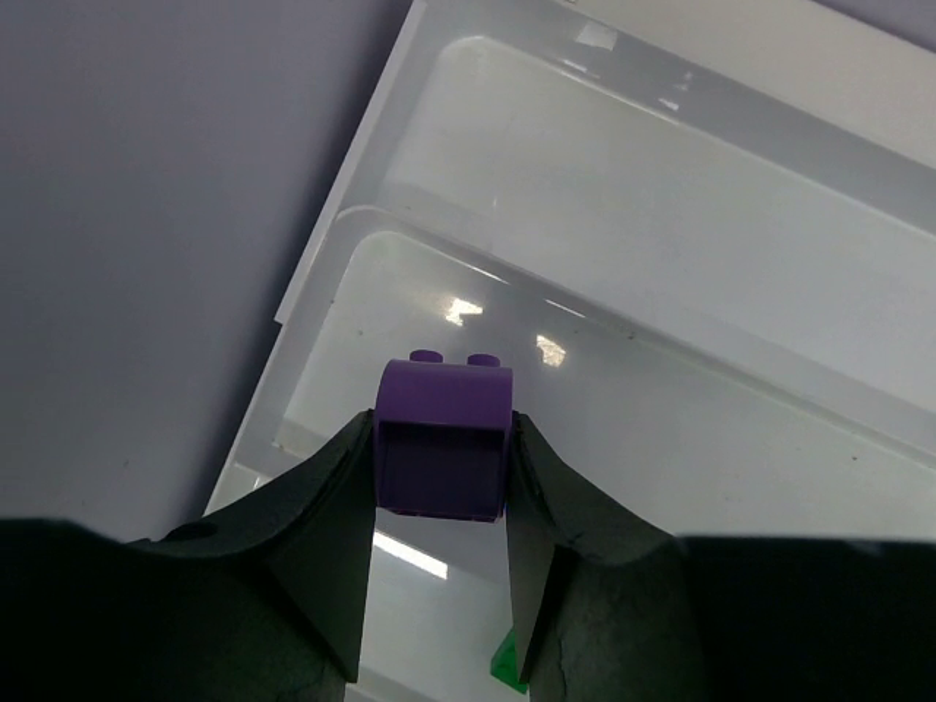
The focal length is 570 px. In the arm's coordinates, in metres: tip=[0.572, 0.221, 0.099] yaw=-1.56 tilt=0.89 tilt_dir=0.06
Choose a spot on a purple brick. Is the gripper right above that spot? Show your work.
Purple brick: pixel (446, 397)
Going straight down, the gripper lands at: (443, 422)
Offset right in the picture: about 0.003 m
Offset up in the picture: about 0.008 m
Picture right, in the arm's axes = (cos(yaw), sin(yaw)) = (cos(-1.56), sin(-1.56)) = (0.011, -1.000)
Picture up, in the arm's axes = (-sin(yaw), cos(yaw)) = (1.000, 0.011)
Move = offset right * picture right + offset up * picture up = 0.003 * (0.011, -1.000) + 0.008 * (1.000, 0.011) = (0.008, -0.003) m
Goal = tip + move = (0.572, 0.221) + (0.008, -0.003) = (0.580, 0.218) m
Distance to move = sqrt(0.008^2 + (-0.003)^2) = 0.009 m
Lined up (within 0.02 m)? 0.009 < 0.02, so yes
